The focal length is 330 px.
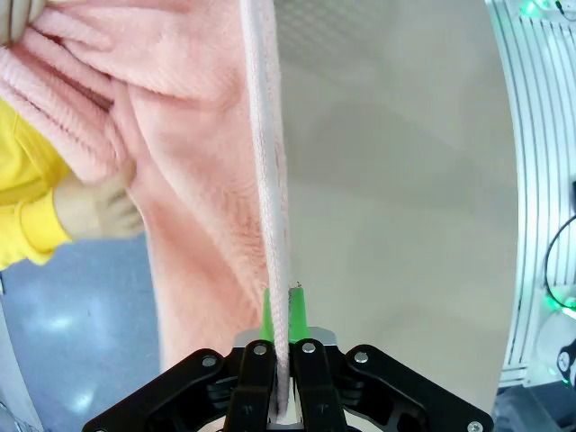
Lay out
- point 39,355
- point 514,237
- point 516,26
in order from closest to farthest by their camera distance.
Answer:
point 514,237, point 516,26, point 39,355

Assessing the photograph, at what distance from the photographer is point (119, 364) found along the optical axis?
69.29 inches

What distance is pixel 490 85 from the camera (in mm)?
408

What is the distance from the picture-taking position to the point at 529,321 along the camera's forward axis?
1.794 ft

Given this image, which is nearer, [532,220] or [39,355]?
[532,220]

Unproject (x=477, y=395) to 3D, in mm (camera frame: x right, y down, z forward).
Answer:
(334, 307, 449)

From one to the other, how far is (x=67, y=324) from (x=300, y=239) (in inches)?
86.35

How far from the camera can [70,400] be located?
6.470 feet

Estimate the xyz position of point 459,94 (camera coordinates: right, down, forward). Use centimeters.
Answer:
(26.1, -19.2, 42.3)

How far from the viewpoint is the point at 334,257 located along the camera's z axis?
0.490 m

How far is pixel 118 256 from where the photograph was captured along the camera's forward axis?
5.467 feet

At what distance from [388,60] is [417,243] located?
0.282m

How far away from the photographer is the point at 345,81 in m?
0.463

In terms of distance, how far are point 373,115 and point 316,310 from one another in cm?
31.2

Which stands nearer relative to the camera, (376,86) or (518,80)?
(376,86)

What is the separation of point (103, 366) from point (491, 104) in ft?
7.837

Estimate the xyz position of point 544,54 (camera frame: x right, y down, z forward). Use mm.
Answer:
(558, -363, 481)

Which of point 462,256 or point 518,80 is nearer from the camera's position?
point 462,256

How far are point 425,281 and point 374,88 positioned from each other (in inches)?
11.85

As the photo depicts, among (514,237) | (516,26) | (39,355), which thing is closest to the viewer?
(514,237)

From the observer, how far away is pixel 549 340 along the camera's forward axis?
515mm

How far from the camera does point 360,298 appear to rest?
0.486 meters

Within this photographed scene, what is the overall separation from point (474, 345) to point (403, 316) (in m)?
0.139
